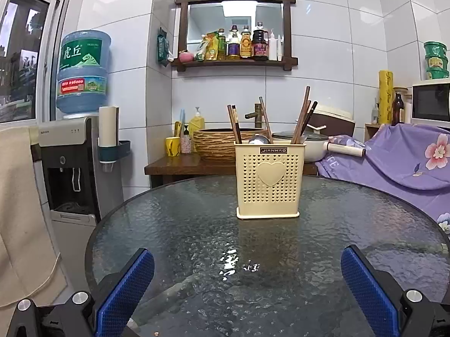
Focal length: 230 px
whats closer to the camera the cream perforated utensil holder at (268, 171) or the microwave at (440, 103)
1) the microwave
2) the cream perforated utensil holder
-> 2
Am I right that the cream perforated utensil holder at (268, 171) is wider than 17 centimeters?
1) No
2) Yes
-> 1
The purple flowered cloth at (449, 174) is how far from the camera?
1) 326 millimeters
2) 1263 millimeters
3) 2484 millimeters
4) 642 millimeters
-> 4
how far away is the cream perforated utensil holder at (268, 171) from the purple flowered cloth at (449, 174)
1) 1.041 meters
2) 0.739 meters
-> 2
